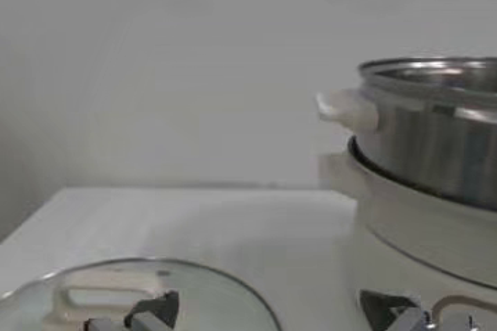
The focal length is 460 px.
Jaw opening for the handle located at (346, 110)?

My estimate is 4.6 cm.

